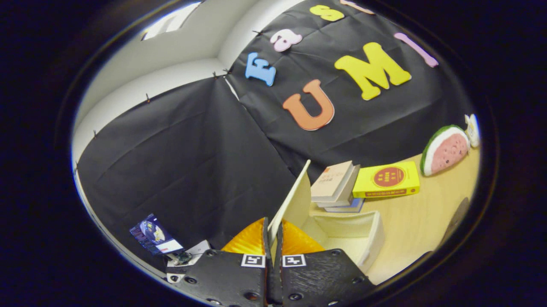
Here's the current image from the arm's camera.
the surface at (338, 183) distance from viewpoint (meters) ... 0.559
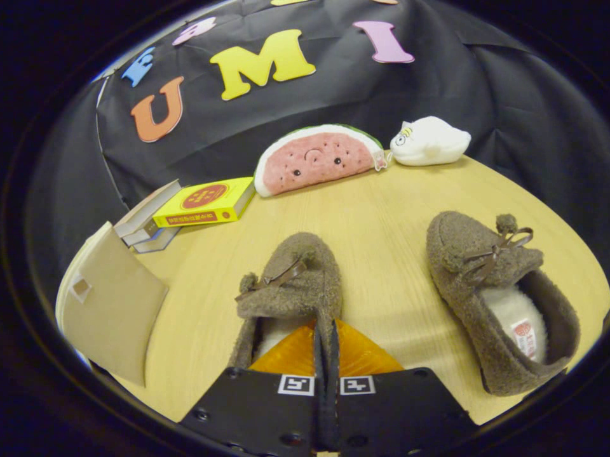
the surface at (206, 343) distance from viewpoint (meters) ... 0.188
